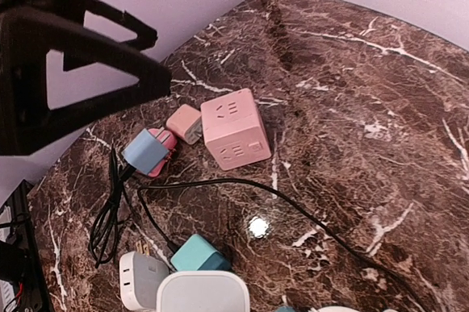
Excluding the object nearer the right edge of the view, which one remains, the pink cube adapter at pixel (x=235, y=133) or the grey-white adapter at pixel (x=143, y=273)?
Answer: the grey-white adapter
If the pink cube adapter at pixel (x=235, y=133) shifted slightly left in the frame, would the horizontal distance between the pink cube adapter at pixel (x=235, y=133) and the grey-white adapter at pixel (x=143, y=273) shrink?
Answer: yes
